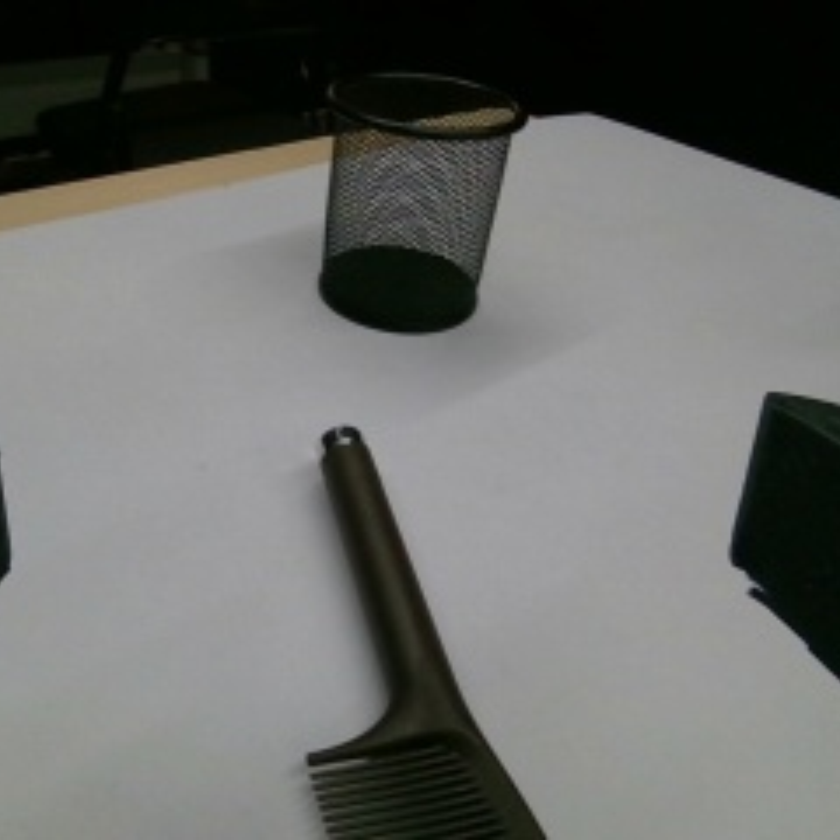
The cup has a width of 2.9 inches.
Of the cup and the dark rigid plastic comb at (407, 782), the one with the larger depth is the cup.
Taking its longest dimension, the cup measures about 5.0 inches.
